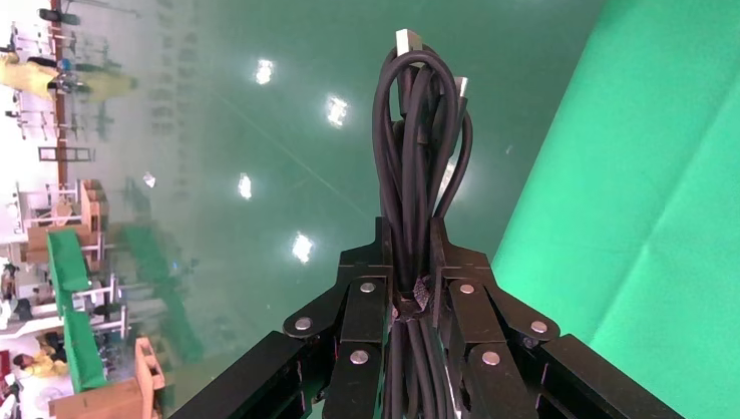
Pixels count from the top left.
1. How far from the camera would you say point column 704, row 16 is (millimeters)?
Maybe 293 mm.
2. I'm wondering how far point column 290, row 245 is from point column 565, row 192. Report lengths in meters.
I get 0.489 m.
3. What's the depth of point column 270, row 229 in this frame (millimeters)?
About 799 mm.
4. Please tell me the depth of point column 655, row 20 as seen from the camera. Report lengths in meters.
It's about 0.315 m away.
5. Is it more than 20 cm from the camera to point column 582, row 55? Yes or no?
yes
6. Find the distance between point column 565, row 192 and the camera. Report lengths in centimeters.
It's 37.9 cm away.
